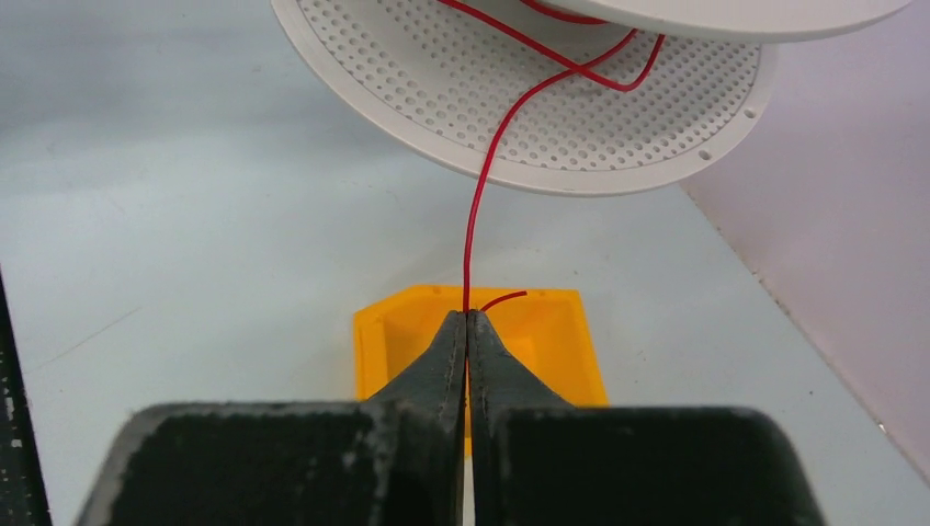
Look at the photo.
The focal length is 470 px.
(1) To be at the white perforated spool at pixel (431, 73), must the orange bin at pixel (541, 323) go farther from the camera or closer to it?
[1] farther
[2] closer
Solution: [2] closer
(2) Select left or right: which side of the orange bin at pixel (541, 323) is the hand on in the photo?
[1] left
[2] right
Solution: [1] left
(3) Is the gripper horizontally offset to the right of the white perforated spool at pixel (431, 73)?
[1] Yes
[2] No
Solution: [1] Yes
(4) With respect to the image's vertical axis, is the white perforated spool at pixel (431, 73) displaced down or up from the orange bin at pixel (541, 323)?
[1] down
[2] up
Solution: [2] up
